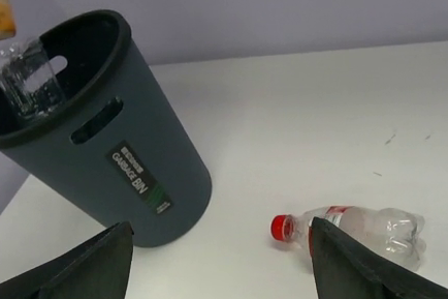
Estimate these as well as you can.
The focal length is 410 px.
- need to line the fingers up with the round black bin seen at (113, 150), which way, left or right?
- Left
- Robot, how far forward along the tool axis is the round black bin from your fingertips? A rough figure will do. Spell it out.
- Two hundred two millimetres
